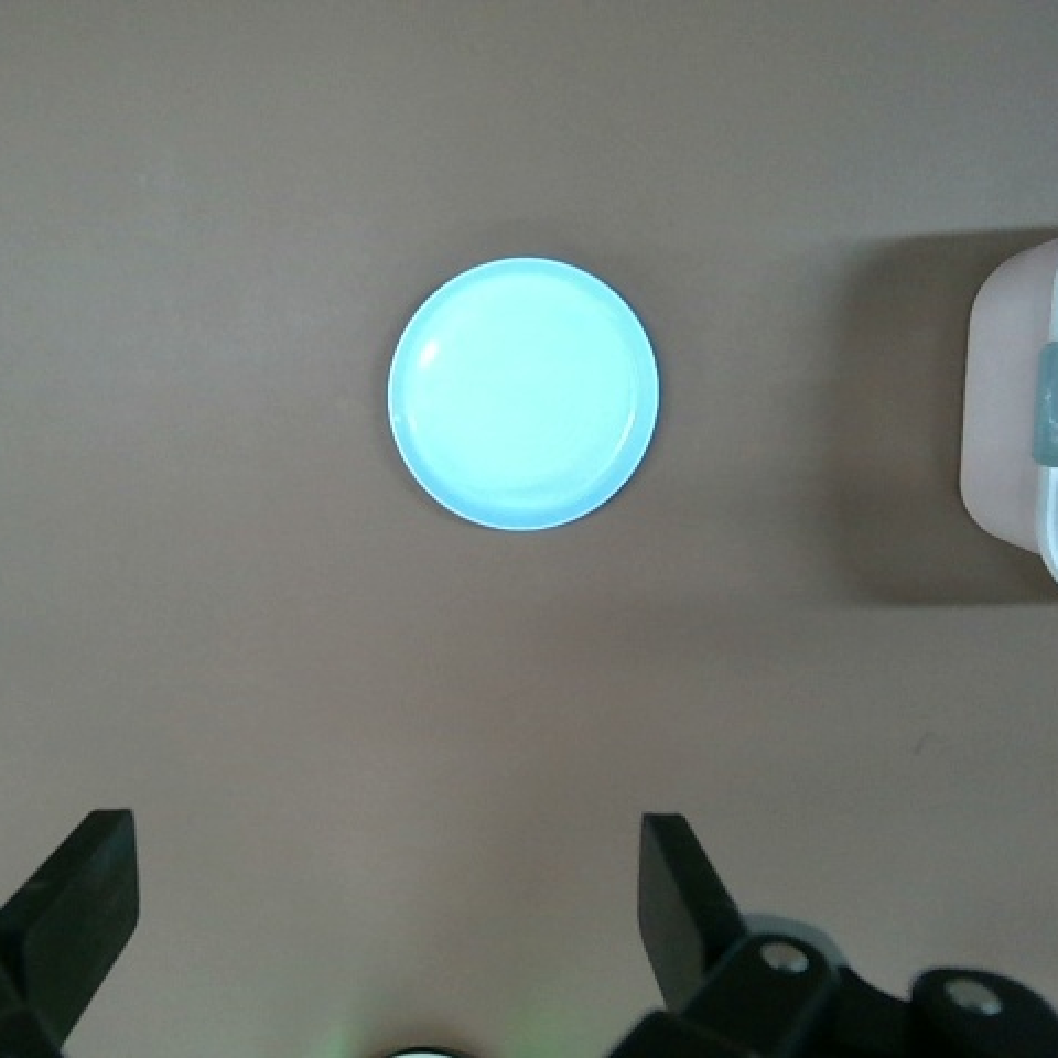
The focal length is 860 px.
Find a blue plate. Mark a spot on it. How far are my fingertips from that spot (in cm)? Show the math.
Where the fingertips would meet: pixel (387, 861), depth ≈ 16.4 cm
Blue plate: pixel (525, 380), depth ≈ 59.6 cm
Forward = object depth - fingertip depth = 59.6 - 16.4 = 43.2 cm
Right of the fingertips ≈ 6.9 cm
Down from the fingertips ≈ -17.3 cm
Straight-line distance = √(forward² + right² + down²) = √(43.2² + 6.9² + (-17.3)²) = 47.0 cm
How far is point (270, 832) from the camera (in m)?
0.674
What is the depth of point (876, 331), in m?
0.585
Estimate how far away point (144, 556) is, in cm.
64.0
